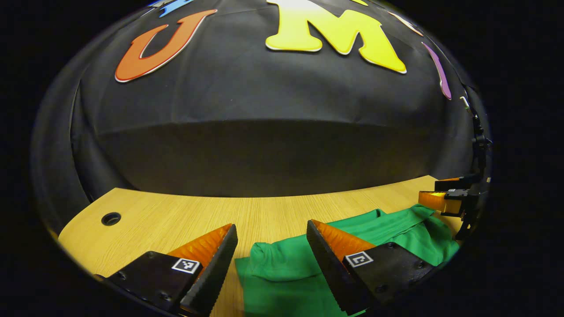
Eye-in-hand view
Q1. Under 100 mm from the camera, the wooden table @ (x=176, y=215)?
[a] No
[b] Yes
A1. [a] No

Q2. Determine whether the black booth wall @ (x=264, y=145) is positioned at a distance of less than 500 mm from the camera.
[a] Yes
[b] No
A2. [a] Yes

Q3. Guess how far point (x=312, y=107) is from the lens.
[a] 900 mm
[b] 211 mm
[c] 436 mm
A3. [b] 211 mm

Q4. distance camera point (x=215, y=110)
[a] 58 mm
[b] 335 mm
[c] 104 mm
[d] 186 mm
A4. [d] 186 mm

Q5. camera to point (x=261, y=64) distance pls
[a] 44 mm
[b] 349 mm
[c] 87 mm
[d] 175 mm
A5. [d] 175 mm

